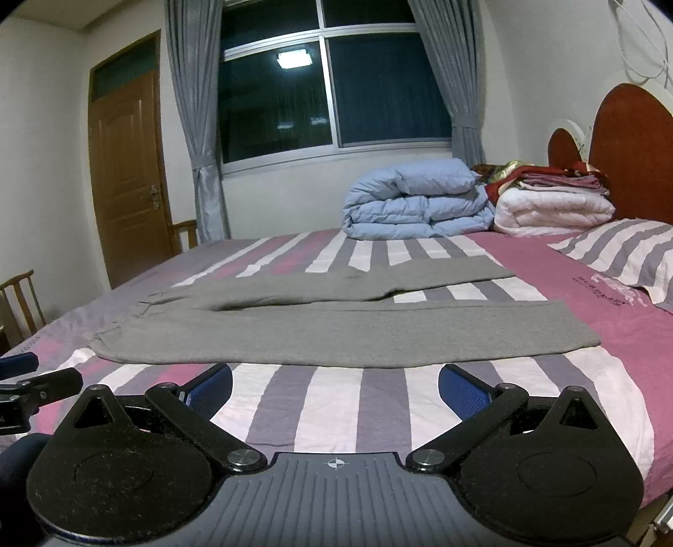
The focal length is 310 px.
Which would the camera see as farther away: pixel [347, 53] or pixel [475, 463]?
Pixel [347, 53]
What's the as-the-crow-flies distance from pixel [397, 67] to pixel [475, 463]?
223.4 cm
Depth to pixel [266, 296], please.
56.3 cm
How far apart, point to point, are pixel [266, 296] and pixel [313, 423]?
33.7 cm
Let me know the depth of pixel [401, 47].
159.6 cm
